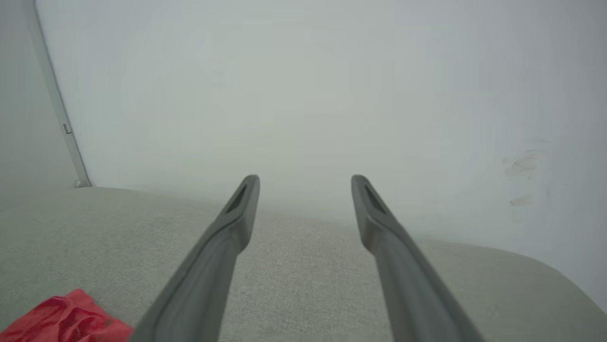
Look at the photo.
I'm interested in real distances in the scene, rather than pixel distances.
Measured point to point, point (179,63) and point (101,156) are 53.9 cm apart.
Measured point to point, point (428,195) and point (128,284) are 61.7 cm apart.
Measured point to point, point (501,106) and point (480,55) are 11.5 cm apart.
The depth at point (179,63) is 63.1 cm.
Point (428,195) appears at a camera distance of 57.3 cm.
The distance from the camera to point (501,106) exceeds that to point (128,284) by 17.9 cm.
Of point (101,156) and point (480,55), the shallower in depth is point (480,55).
